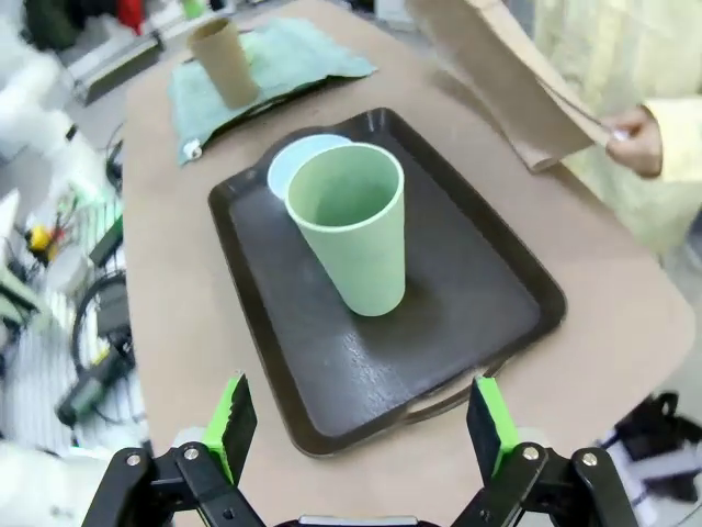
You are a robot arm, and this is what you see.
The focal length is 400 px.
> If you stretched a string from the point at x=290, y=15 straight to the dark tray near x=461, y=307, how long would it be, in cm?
89cm.
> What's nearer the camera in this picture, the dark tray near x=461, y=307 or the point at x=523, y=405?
The point at x=523, y=405.
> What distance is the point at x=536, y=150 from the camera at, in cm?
45cm.
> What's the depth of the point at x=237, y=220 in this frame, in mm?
505mm.
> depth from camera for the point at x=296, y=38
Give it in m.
0.74m.
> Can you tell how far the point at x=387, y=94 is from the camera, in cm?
59cm.
